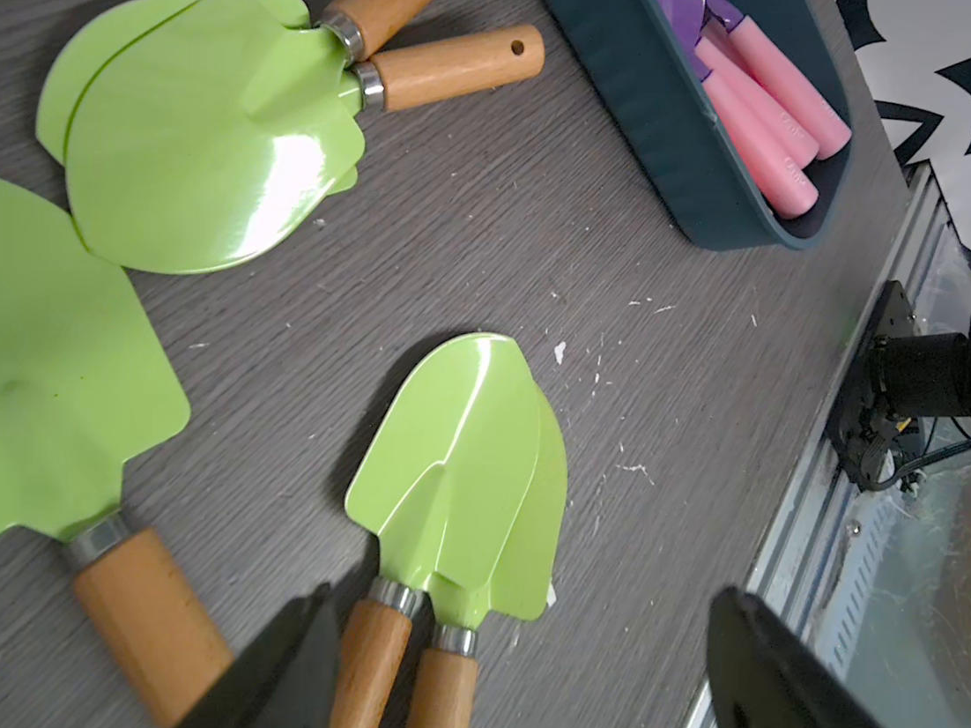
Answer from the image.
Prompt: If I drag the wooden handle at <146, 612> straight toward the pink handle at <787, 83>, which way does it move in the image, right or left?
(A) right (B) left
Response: A

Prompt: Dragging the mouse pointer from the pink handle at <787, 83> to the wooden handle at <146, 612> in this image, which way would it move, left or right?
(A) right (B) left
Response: B

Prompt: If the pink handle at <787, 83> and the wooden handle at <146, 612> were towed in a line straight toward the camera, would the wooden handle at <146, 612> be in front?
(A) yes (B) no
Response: A

